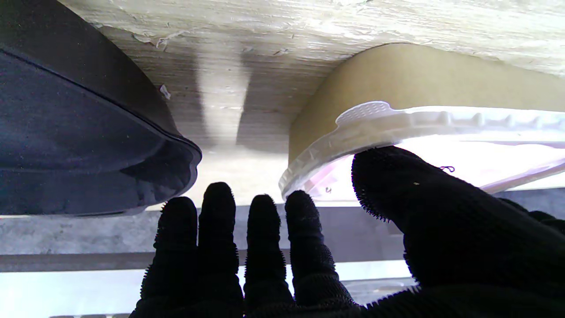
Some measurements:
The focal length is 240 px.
Along the camera's viewing axis, the point at (222, 75) is 10.9 centimeters out.
Looking through the camera, the point at (59, 198) is about 19.3 centimeters away.
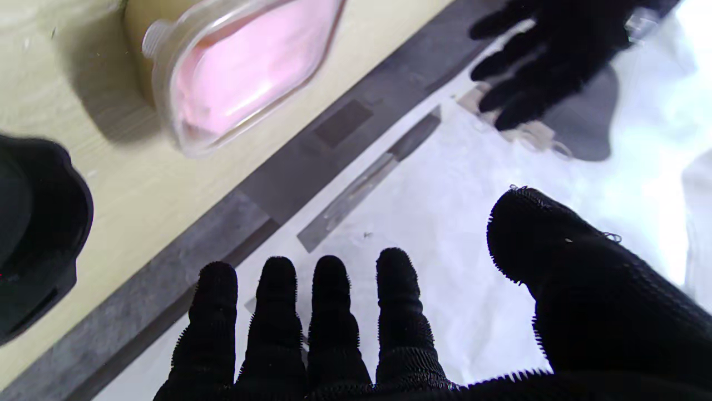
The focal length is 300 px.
Along the camera's viewing axis, the point at (58, 128) is 17.1 centimeters out.
Looking through the camera, the point at (138, 267) is about 39.8 centimeters away.
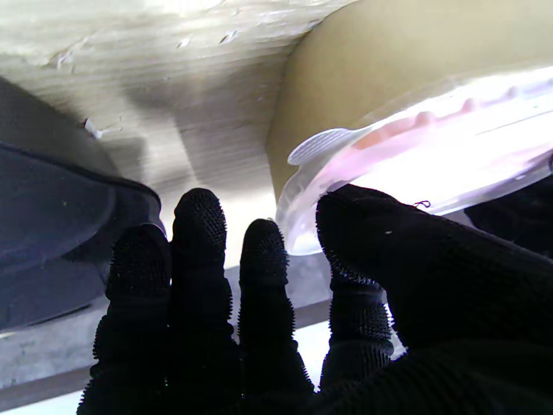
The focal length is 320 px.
Along the camera's viewing axis, the point at (51, 146) is 7.4 centimeters out.
Looking through the camera, the point at (151, 60) is about 9.5 centimeters away.
